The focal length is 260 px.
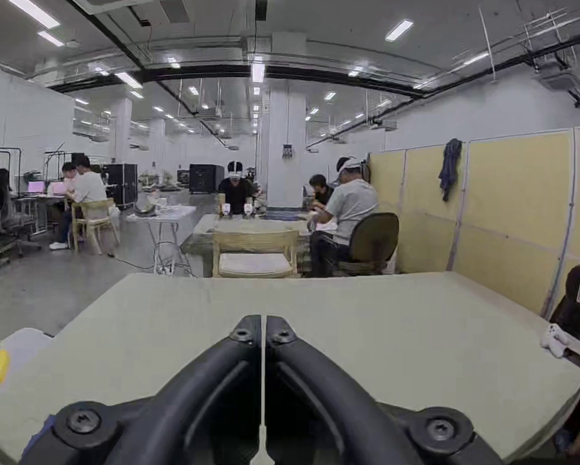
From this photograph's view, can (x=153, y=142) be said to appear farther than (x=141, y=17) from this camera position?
Yes

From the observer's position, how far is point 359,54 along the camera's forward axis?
6371 mm

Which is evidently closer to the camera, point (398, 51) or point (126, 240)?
point (126, 240)

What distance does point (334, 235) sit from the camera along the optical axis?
6.787ft

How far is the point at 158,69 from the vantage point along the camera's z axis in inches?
197.36

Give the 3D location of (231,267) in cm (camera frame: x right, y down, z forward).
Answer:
(-37.0, 22.4, 160.6)

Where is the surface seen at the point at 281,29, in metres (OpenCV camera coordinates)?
(-0.118, -5.547, 5.617)

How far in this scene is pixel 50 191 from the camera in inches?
97.07

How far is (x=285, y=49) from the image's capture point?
5840 mm

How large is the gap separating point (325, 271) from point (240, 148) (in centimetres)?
624.7

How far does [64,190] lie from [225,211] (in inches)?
90.30

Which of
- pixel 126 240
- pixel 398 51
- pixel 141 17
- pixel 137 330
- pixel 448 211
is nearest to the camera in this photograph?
pixel 137 330

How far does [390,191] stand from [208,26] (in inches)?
245.90

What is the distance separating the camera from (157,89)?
21.045ft

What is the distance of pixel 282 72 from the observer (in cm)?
556.7

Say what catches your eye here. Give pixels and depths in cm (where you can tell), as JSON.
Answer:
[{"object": "bare cloth", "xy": [373, 325], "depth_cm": 94.9}, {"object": "white folding table", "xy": [21, 348]}]

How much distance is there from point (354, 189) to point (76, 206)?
10.536 feet

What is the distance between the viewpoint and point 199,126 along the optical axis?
285.10 inches
